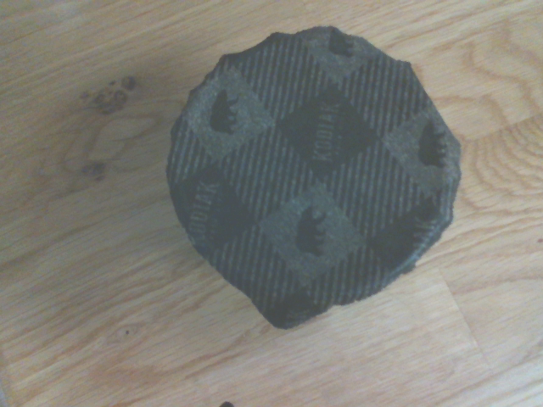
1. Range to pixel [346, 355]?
23.0 centimeters
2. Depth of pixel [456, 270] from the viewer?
24.1 centimeters
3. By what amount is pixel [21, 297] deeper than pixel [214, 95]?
4.9 centimeters
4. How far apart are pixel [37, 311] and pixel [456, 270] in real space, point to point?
19.2 centimeters
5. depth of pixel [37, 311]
23.3 centimeters
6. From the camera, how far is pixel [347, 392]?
22.6 centimeters
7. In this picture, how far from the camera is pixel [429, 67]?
26.8 centimeters
